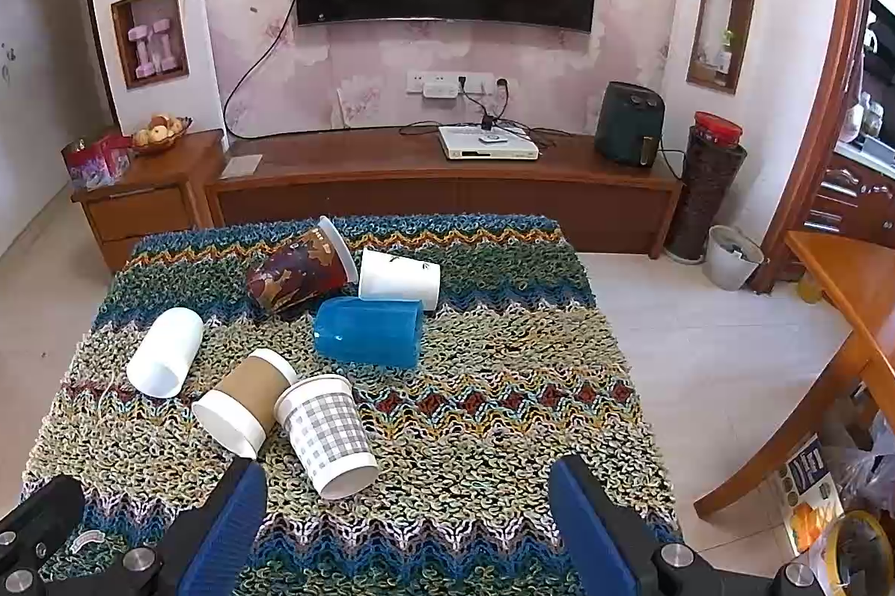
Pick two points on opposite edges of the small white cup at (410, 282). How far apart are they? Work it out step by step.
Physical size ≈ 8.4 cm
Edges: (360, 272), (439, 289)
Apparent size = √((439 − 360)² + (289 − 272)²) = 81 px
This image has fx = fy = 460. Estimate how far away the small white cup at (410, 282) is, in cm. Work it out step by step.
Distance = focal length × physical size ÷ apparent size = 460 × 8.4 ÷ 81 = 47.7 cm
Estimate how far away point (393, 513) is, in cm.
35.8
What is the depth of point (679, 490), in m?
1.020
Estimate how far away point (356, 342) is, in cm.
44.0
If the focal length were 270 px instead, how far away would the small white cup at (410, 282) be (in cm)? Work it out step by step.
Distance = focal length × physical size ÷ apparent size = 270 × 8.4 ÷ 81 = 28.0 cm
